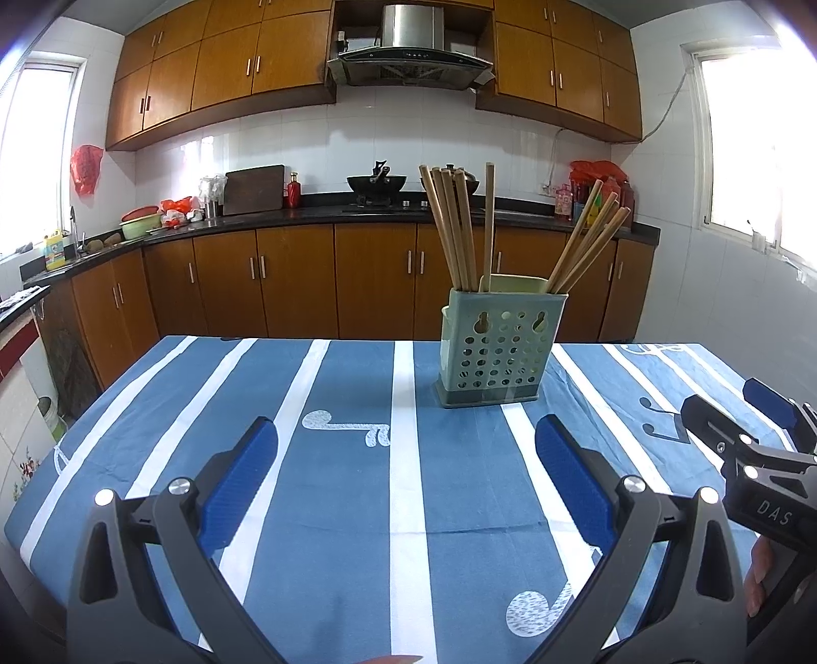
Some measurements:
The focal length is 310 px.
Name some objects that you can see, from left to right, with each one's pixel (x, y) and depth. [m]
1. red plastic bag: [184, 206], 1.574 m
2. dark wooden cutting board: [261, 189], 1.654 m
3. red bottle: [293, 187], 1.663 m
4. black wok: [367, 186], 1.439 m
5. wooden chopstick: [443, 230], 0.252 m
6. wooden chopstick: [446, 174], 0.209 m
7. wooden chopstick: [462, 194], 0.222 m
8. green plastic utensil holder: [496, 345], 0.329 m
9. wooden chopstick: [578, 271], 0.292 m
10. red plastic bag: [584, 172], 1.666 m
11. wooden chopstick: [609, 207], 0.242 m

